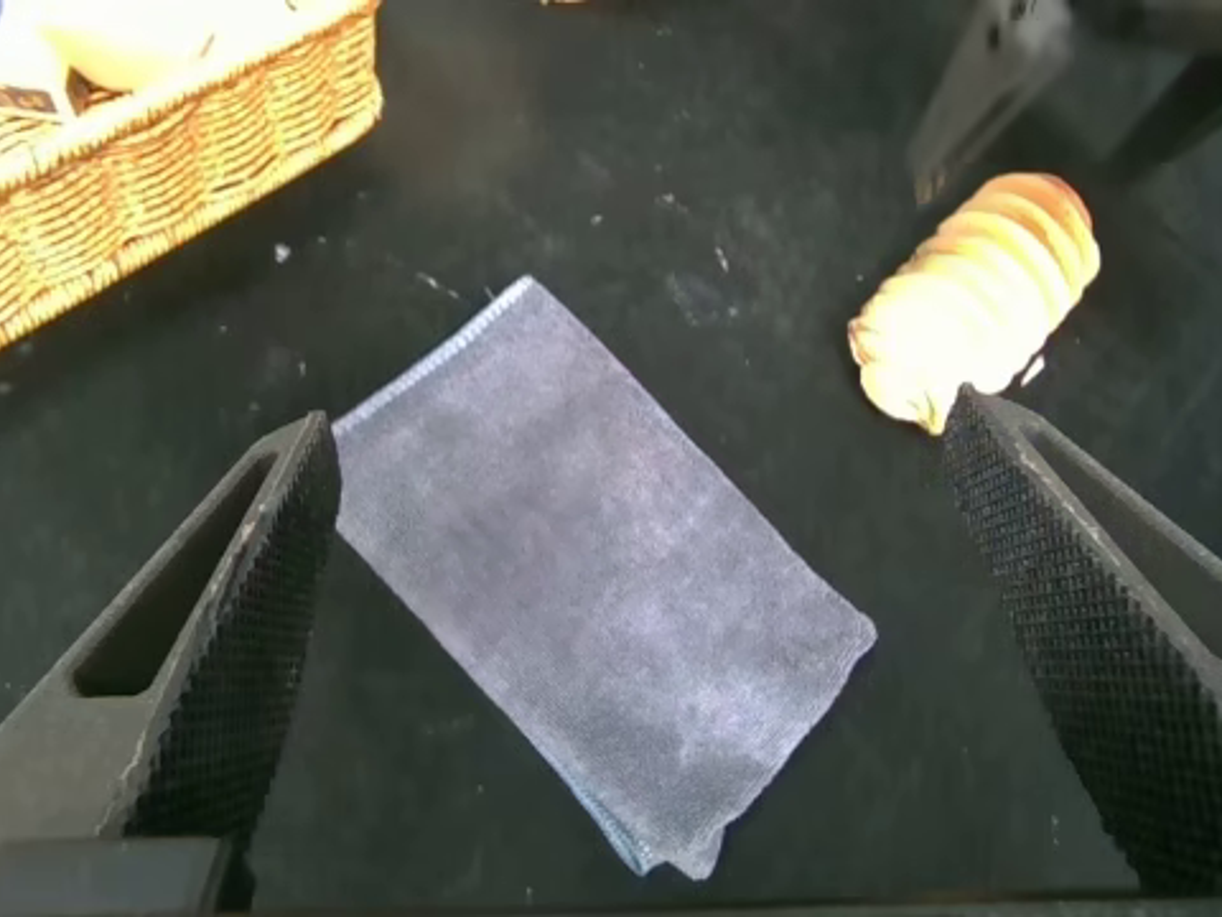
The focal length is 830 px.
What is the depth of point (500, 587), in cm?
26.2
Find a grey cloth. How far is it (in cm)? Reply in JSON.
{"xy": [599, 576], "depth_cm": 26.9}
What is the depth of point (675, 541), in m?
0.281
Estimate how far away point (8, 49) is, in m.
0.268
